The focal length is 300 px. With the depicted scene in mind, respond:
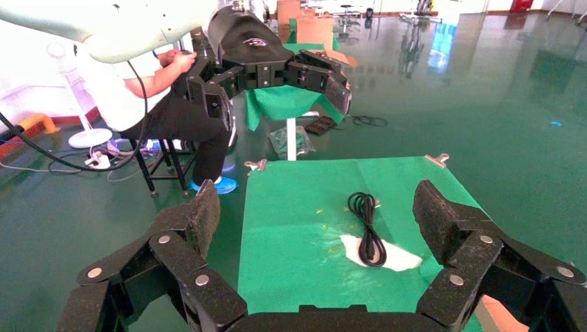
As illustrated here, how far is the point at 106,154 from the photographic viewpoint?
2.266 metres

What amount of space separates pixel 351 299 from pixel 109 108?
128.2 cm

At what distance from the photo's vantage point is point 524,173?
1889mm

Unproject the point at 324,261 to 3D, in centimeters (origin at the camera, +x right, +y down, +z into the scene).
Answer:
(6.1, 19.2, 62.5)

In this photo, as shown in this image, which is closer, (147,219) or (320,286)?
(320,286)

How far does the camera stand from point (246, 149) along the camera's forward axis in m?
2.355

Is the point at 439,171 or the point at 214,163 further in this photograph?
the point at 214,163

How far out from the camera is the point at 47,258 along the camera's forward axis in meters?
1.554

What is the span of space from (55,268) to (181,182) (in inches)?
29.27

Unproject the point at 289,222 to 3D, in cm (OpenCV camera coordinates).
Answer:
(-1.6, 12.7, 72.3)

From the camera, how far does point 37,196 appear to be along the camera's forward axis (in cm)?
195.6

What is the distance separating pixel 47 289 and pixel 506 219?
2.305 m

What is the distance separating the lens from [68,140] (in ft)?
8.160

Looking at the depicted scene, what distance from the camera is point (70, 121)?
2.783 m

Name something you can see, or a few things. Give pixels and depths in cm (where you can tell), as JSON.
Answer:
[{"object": "seated person", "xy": [173, 97], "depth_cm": 148.8}, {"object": "looped black power cord", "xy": [369, 232]}]

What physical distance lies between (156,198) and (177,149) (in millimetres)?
459

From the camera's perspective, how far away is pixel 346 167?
915mm

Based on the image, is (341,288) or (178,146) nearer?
(341,288)
